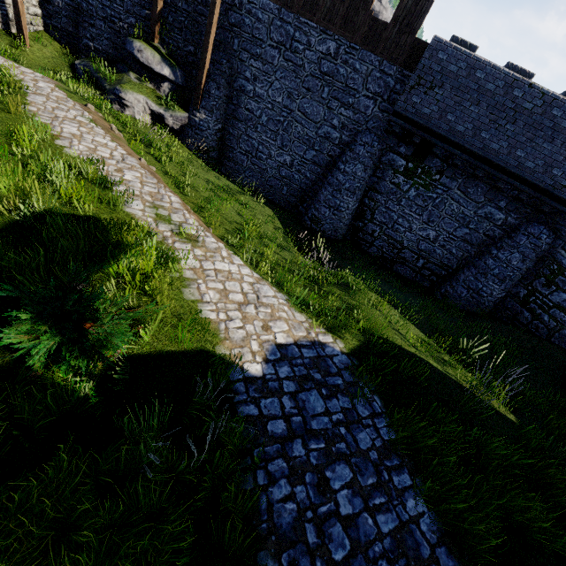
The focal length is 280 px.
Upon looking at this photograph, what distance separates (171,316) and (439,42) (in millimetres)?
13534

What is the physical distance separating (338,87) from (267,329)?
12.4 m

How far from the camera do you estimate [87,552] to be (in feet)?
8.16

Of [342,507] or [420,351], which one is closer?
[342,507]

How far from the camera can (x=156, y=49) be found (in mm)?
13750

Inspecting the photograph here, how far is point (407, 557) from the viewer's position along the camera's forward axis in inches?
146

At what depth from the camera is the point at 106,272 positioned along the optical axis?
5.16 meters

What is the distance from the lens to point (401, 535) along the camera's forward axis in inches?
153

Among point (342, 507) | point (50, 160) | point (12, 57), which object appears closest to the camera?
point (342, 507)

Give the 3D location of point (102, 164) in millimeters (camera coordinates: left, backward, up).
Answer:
(4943, -7734, 3227)

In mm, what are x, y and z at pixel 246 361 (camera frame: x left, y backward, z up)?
(641, -4945, -1368)

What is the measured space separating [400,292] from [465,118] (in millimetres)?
7407

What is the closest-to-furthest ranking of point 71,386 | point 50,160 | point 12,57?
point 71,386 → point 50,160 → point 12,57

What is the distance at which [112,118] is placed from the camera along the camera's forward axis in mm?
11906

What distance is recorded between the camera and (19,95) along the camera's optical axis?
792cm

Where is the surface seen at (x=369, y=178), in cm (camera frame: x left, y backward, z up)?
(-423, -1388, 514)

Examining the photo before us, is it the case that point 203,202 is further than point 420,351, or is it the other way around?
point 203,202

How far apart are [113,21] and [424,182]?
16.9m

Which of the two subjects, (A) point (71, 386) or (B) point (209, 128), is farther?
(B) point (209, 128)

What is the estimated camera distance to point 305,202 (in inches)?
612

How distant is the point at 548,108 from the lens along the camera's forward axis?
10.2m

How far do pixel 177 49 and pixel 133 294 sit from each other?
15.3m

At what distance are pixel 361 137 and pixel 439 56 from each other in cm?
381
